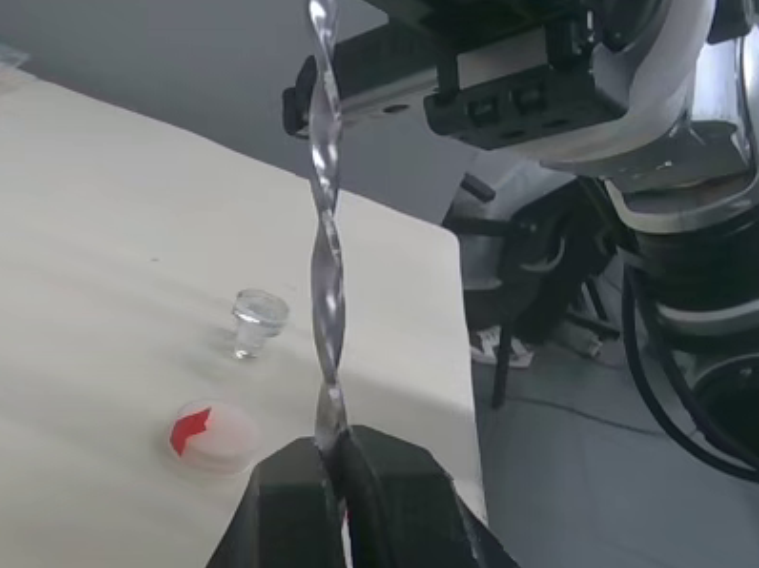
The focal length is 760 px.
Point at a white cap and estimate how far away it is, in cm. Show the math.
Location: (212, 437)
Endpoints: (173, 426), (258, 447)
Span in the image = √((258 - 173)² + (447 - 426)²) = 88 px
Real span ≈ 3.7 cm
Distance from the camera = focal length × real span / span in the image = 760 × 3.7 / 88 = 32.0 cm
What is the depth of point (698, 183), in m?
0.251
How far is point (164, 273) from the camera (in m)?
0.437
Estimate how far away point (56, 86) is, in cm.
64.9
